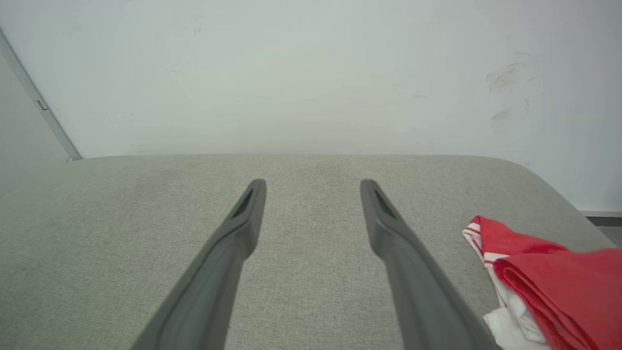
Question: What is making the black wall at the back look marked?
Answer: The wall is white, not black; it has faint smudges.

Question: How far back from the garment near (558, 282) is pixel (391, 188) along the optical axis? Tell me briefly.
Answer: The depth of pixel (391, 188) exceeds that of the garment near (558, 282) by 176mm.

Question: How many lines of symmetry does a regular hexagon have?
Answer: A regular hexagon has six lines of symmetry.

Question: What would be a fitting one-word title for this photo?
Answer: Laundry

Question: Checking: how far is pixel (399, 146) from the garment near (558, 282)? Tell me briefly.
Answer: Measured in 3D, the distance from pixel (399, 146) to the garment near (558, 282) is 491mm.

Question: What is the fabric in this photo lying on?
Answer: The fabric is lying on a grey, textured surface.

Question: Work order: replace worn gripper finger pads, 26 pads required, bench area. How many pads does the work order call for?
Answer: 26 pads

